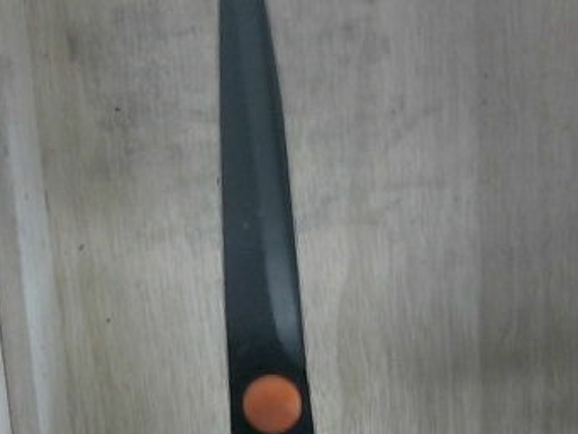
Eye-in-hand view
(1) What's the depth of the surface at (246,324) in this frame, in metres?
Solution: approx. 0.137 metres
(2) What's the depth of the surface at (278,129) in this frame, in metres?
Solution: approx. 0.144 metres
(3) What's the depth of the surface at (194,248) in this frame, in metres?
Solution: approx. 0.285 metres
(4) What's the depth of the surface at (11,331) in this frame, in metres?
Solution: approx. 0.239 metres
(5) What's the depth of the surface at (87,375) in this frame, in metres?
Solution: approx. 0.277 metres
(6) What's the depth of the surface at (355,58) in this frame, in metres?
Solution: approx. 0.289 metres
